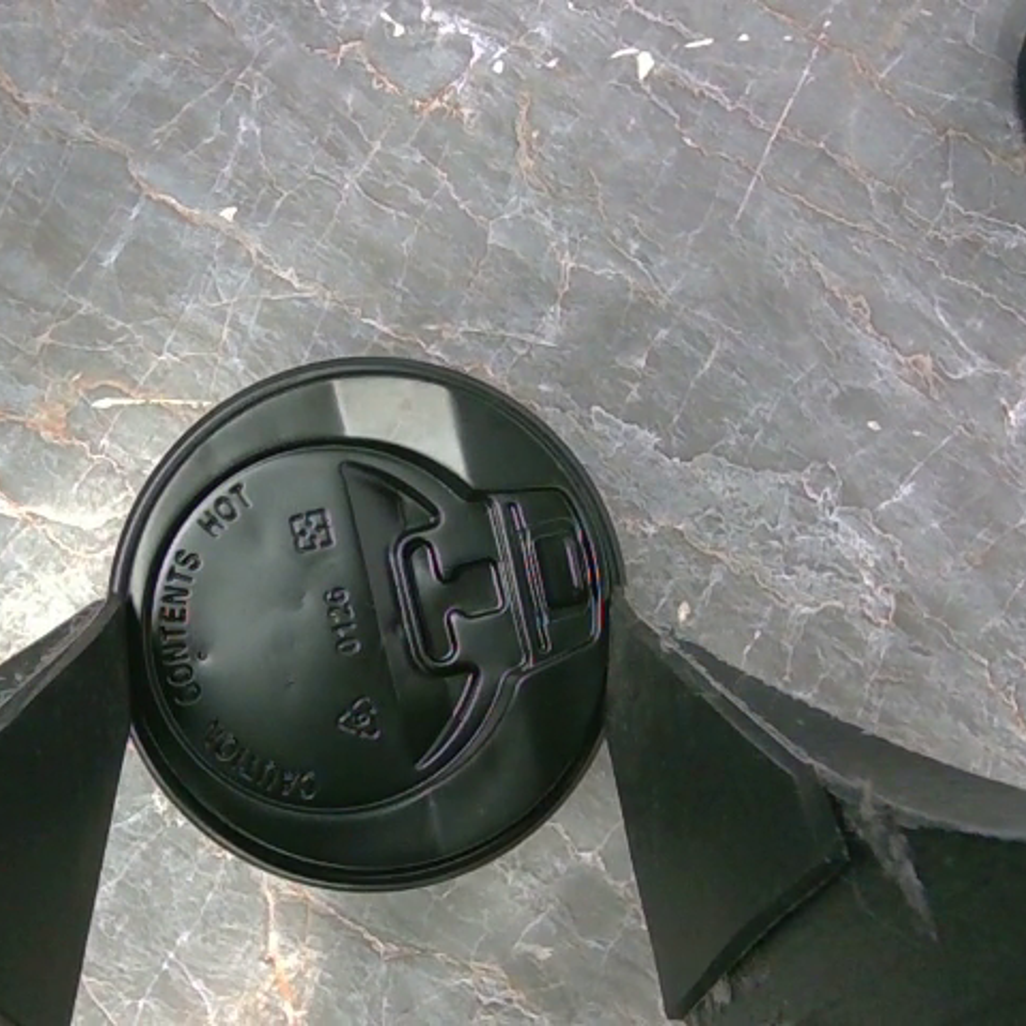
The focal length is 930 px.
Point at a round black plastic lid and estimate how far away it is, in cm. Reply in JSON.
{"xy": [366, 571], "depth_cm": 14.6}
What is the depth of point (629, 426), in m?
0.26
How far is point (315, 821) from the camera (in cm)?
14.1
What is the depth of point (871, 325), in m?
0.26
